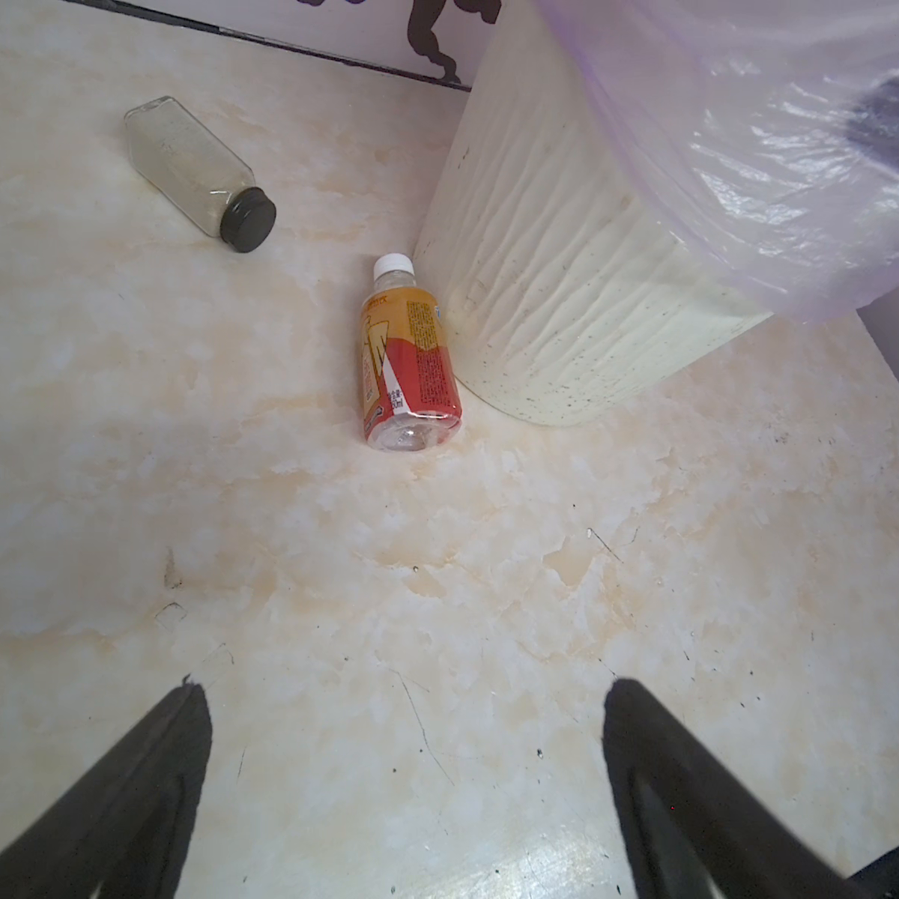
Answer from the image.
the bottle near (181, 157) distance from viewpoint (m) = 0.339
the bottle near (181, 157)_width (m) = 0.052
